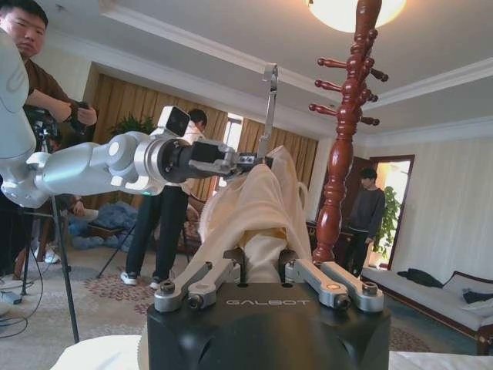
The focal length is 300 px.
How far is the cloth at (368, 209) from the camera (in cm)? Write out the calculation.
True size ≈ 52.6 cm
Edges: (361, 231), (375, 190)
Size in the image = √((375 − 361)² + (231 − 190)²) = 43 px
Distance = focal length × true size / size in the image = 300 × 52.6 / 43 = 367.0 cm
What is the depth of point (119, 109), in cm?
461.2
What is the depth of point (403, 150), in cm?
474.8
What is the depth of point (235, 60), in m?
3.626
